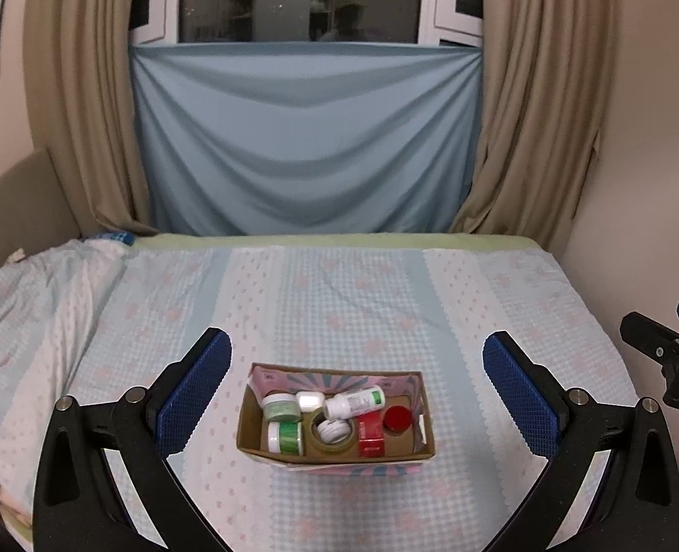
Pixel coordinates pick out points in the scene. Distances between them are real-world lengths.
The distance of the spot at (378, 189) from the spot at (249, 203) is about 498 mm.
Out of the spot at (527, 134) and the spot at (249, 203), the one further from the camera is the spot at (249, 203).
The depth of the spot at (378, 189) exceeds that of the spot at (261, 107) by 236 mm.
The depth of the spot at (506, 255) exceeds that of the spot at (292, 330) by 200 mm.
